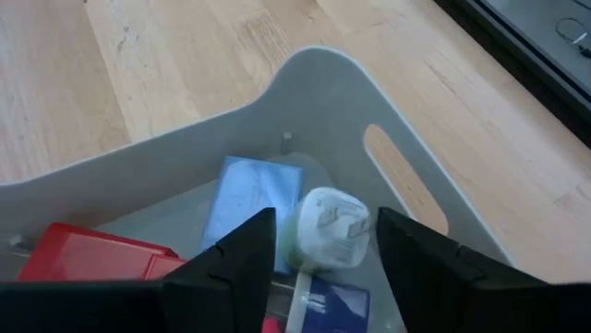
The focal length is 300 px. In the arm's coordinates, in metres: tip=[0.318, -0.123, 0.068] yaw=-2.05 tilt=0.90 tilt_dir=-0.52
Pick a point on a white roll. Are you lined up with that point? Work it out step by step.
White roll: pixel (332, 225)
Going straight down, the gripper lands at: (325, 219)
Error right in the picture ≈ 0.003 m
Error up in the picture ≈ -0.002 m
Picture right, in the arm's axes = (cos(yaw), sin(yaw)) = (cos(-2.05), sin(-2.05)) = (-0.461, -0.887)
Picture up, in the arm's axes = (-sin(yaw), cos(yaw)) = (0.887, -0.461)
Move = error right * picture right + error up * picture up = 0.003 * (-0.461, -0.887) + (-0.002) * (0.887, -0.461) = (-0.003, -0.002) m
Target = tip + move = (0.318, -0.123) + (-0.003, -0.002) = (0.315, -0.125) m
Length of the move = sqrt((-0.003)^2 + (-0.002)^2) = 0.004 m
Lined up (within 0.02 m)? 0.004 < 0.02, so yes
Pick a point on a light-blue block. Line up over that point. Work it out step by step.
Light-blue block: pixel (250, 198)
Going straight down, the gripper lands at: (325, 219)
Error right in the picture ≈ -0.032 m
Error up in the picture ≈ 0.024 m
Picture right, in the arm's axes = (cos(yaw), sin(yaw)) = (cos(-2.05), sin(-2.05)) = (-0.461, -0.887)
Picture up, in the arm's axes = (-sin(yaw), cos(yaw)) = (0.887, -0.461)
Move = error right * picture right + error up * picture up = -0.032 * (-0.461, -0.887) + 0.024 * (0.887, -0.461) = (0.036, 0.017) m
Target = tip + move = (0.318, -0.123) + (0.036, 0.017) = (0.354, -0.106) m
Length of the move = sqrt(0.036^2 + 0.017^2) = 0.040 m
Lined up to begin with (within 0.02 m)? 0.040 >= 0.02, so no
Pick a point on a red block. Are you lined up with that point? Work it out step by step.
Red block: pixel (93, 257)
Going straight down, the gripper lands at: (325, 219)
Error right in the picture ≈ -0.100 m
Error up in the picture ≈ -0.007 m
Picture right, in the arm's axes = (cos(yaw), sin(yaw)) = (cos(-2.05), sin(-2.05)) = (-0.461, -0.887)
Picture up, in the arm's axes = (-sin(yaw), cos(yaw)) = (0.887, -0.461)
Move = error right * picture right + error up * picture up = -0.100 * (-0.461, -0.887) + (-0.007) * (0.887, -0.461) = (0.040, 0.092) m
Target = tip + move = (0.318, -0.123) + (0.040, 0.092) = (0.358, -0.031) m
Length of the move = sqrt(0.040^2 + 0.092^2) = 0.100 m
Lined up (within 0.02 m)? 0.100 >= 0.02, so no
